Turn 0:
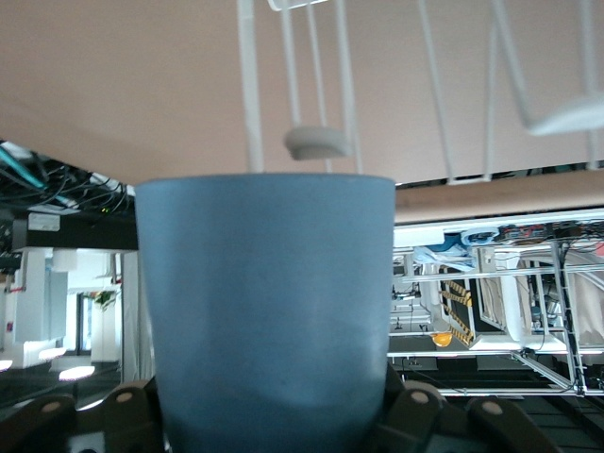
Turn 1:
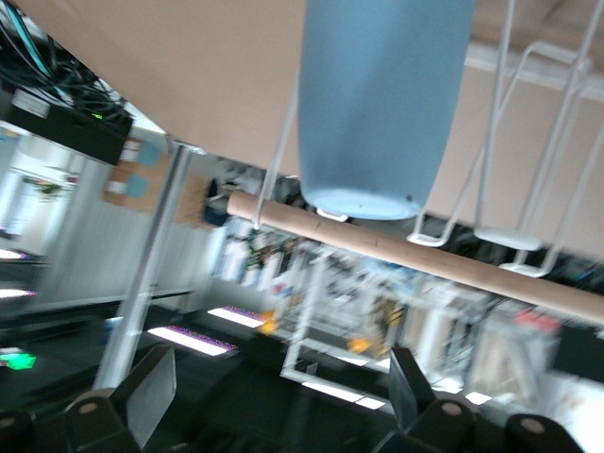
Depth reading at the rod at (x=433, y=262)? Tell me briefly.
Around 0.190 m.
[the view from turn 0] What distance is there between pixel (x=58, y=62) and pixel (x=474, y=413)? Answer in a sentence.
They're about 0.397 m apart.
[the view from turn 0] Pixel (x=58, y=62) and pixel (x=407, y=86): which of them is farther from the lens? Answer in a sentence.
That's pixel (x=407, y=86).
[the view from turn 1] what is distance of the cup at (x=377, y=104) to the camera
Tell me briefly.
Roughly 0.128 m.
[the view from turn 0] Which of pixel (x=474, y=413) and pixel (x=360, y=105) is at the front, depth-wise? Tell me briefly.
Looks like pixel (x=474, y=413).
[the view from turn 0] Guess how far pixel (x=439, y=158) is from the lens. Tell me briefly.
Estimated at 0.660 m.
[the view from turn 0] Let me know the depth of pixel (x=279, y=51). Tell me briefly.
Close to 0.325 m.
